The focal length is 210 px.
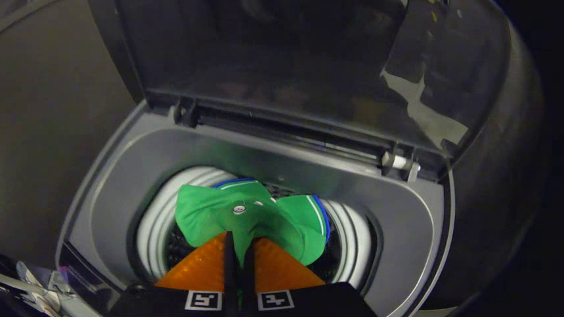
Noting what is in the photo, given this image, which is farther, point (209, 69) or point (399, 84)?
point (209, 69)

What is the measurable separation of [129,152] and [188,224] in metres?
0.122

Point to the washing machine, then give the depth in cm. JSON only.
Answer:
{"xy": [106, 199], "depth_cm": 16.7}

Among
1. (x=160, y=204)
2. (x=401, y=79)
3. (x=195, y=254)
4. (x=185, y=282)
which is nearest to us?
(x=185, y=282)

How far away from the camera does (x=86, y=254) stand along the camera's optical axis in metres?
0.118

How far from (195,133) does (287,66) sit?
0.128m

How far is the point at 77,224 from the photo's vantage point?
133 mm

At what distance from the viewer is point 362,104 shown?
0.196 metres

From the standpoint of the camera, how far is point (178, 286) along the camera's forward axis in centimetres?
7.3

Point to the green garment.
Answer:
(247, 217)

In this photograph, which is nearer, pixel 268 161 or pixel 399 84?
pixel 399 84

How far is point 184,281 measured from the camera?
79 mm

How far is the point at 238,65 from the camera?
0.613 feet

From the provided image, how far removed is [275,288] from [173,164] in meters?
0.238

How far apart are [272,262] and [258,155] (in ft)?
0.459

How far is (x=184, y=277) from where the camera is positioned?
8.3cm

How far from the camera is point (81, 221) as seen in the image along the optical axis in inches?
5.35

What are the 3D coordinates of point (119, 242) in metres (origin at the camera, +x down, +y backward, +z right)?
(0.120, -0.173, -0.180)

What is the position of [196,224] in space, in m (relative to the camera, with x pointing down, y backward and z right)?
(0.071, -0.172, -0.074)
